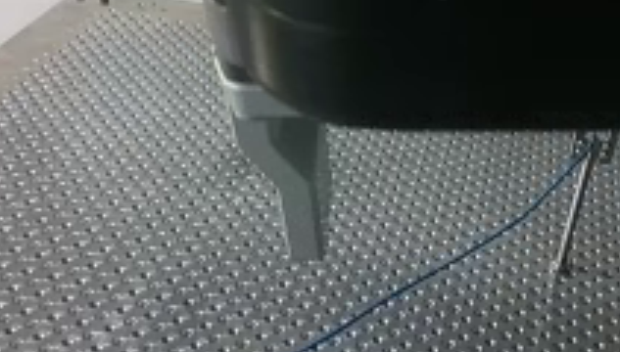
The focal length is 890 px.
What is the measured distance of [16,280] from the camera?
667 mm

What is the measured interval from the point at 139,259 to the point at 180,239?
39 mm

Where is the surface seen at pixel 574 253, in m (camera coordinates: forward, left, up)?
(0.730, -0.222, -0.065)

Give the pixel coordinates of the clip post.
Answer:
[571, 218]

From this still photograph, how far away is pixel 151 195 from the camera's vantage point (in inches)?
30.22

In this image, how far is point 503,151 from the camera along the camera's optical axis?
2.848 feet

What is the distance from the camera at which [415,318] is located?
651 mm

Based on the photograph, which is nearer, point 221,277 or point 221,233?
point 221,277

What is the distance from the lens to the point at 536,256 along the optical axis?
72.4 centimetres

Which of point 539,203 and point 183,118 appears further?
point 183,118

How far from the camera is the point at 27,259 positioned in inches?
27.04

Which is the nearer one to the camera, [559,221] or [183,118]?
[559,221]

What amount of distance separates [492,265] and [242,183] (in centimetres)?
23.0

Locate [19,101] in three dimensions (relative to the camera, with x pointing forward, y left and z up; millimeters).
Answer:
(888, 272, 70)

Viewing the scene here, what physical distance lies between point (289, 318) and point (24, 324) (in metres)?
0.18

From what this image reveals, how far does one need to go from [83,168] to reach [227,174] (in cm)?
12.1

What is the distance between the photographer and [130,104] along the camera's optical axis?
895 millimetres

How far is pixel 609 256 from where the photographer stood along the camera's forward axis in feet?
2.39
